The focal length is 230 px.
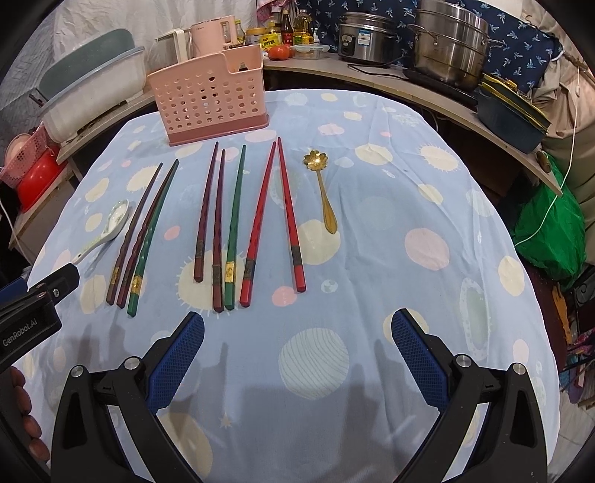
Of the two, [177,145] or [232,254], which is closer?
[232,254]

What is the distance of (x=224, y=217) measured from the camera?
22.5 centimetres

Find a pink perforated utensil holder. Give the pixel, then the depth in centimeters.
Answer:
[212,102], 29.2 centimeters

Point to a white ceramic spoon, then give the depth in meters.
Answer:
(106, 229), 0.217 meters

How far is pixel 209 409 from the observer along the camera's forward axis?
0.393 feet

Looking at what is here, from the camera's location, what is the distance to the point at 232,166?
0.912ft

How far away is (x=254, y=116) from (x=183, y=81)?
13.7 cm

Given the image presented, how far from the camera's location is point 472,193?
0.23m

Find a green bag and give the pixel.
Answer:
(550,230)

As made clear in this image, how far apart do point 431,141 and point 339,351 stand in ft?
1.15

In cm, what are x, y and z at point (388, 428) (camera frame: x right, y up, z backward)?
(5.8, -11.7, -10.9)

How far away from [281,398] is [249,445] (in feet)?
0.14

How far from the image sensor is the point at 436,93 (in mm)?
530

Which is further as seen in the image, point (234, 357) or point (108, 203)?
point (108, 203)

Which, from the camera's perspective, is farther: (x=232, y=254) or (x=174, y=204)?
(x=174, y=204)

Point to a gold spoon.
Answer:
(324, 193)

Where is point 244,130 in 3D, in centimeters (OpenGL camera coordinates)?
(-9.1, 19.9, -33.9)

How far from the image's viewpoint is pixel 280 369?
0.458ft

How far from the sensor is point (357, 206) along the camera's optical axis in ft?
0.74

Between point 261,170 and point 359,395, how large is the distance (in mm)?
255

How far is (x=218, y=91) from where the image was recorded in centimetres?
27.8
